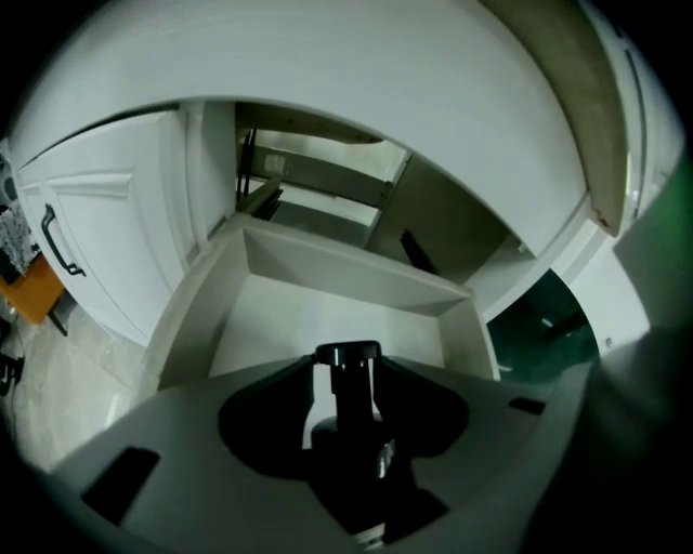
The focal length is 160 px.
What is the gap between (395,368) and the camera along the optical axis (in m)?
0.07

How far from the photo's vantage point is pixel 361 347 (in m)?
0.09
